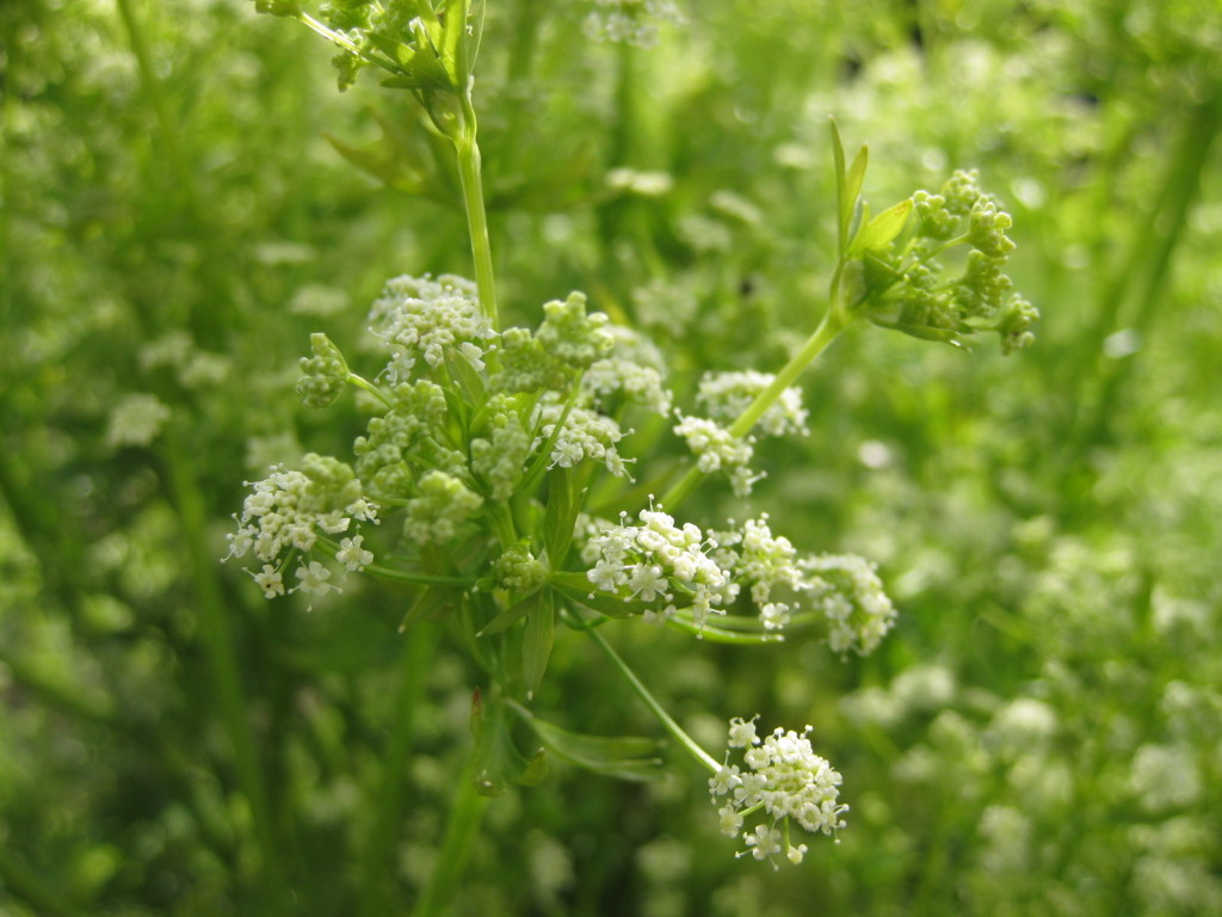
### Along the viewing direction, how far away is the thick green stem at (476, 210)? (Unit: cm) Number only.
12.7

